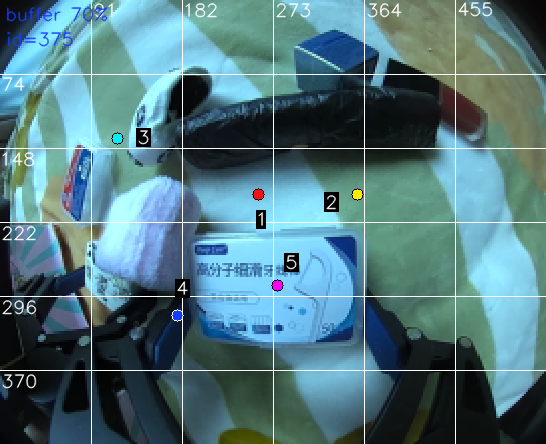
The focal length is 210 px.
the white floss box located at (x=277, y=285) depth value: 8.6 cm
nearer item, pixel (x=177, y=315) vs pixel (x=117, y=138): pixel (x=177, y=315)
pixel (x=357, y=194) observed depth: 10.4 cm
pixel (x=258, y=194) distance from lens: 11.5 cm
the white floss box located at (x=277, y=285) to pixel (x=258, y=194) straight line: 5.3 cm
